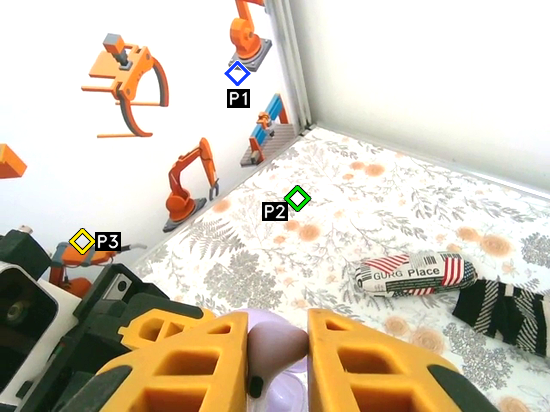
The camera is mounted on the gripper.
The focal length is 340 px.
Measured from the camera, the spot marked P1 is 29 inches away.
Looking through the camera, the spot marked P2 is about 27 inches away.
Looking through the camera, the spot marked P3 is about 26 inches away.
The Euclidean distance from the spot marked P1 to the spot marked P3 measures 19 inches.
